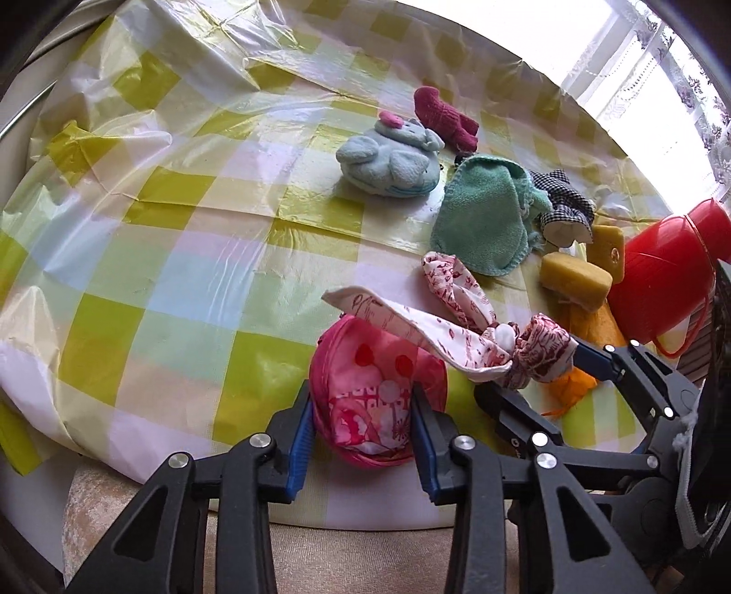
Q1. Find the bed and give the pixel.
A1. No bed in view, so I can't say.

Q2. Need depth of the spot at (309, 483) from the camera.
A2. 11.0 centimeters

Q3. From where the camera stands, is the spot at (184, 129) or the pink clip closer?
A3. I can't answer that: there isn't a pink clip in the photo.

Q4. Is there a round pink fabric pouch in view? Reply YES or NO.
A4. YES

